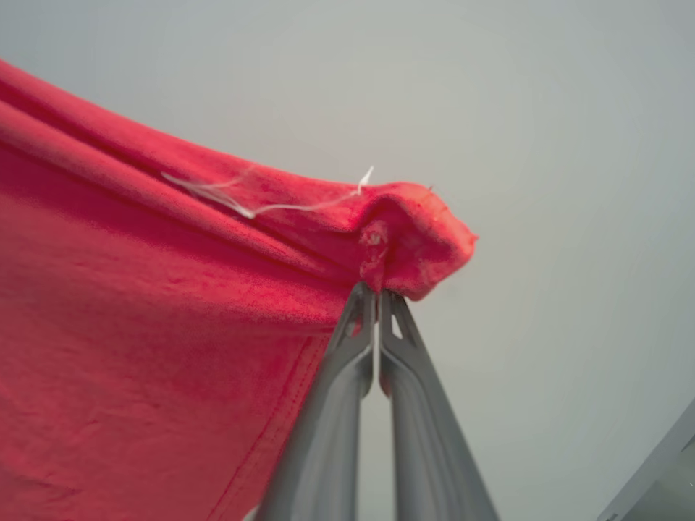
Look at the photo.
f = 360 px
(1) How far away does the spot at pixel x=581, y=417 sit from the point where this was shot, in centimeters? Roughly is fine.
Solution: 38 centimeters or so.
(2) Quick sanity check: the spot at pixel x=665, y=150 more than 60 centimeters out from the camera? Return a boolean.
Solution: False
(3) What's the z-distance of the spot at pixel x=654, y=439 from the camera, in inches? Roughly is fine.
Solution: The camera is 15 inches from the spot at pixel x=654, y=439.
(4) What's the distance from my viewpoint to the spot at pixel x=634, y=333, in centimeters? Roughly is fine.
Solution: The spot at pixel x=634, y=333 sits about 33 centimeters away.
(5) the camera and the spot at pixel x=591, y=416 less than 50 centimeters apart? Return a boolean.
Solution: True
